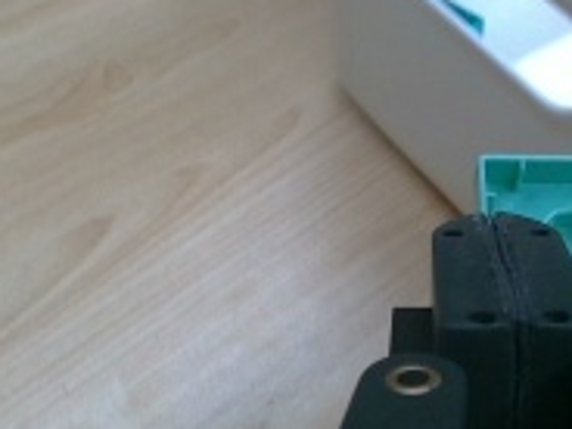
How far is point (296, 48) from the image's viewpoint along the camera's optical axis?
301mm

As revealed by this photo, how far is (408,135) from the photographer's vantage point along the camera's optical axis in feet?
0.790

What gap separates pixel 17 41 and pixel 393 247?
0.179 metres

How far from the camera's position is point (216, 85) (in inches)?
11.41

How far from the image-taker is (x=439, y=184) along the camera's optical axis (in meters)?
0.240

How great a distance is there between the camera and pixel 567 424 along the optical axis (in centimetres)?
7.4

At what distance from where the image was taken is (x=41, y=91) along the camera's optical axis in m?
0.289

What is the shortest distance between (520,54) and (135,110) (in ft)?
0.535

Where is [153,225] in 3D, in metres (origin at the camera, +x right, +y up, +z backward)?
(-0.045, -0.004, -0.252)

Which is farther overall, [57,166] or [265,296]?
[57,166]

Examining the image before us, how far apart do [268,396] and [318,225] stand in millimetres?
65

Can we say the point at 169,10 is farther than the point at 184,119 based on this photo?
Yes

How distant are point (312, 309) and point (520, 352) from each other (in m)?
0.158

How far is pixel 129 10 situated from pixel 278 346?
0.172 meters

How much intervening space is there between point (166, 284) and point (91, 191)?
0.160 ft

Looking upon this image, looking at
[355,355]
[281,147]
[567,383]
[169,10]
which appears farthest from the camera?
[169,10]

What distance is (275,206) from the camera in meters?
0.255

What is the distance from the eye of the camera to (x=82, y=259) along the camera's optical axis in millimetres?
246

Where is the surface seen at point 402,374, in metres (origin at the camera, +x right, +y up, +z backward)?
(0.013, -0.017, -0.072)

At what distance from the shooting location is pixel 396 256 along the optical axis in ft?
0.790

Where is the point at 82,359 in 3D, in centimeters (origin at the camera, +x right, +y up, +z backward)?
(-6.2, -4.5, -22.6)

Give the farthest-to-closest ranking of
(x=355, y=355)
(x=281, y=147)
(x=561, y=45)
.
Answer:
(x=561, y=45)
(x=281, y=147)
(x=355, y=355)

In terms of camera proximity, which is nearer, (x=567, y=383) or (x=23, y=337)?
(x=567, y=383)
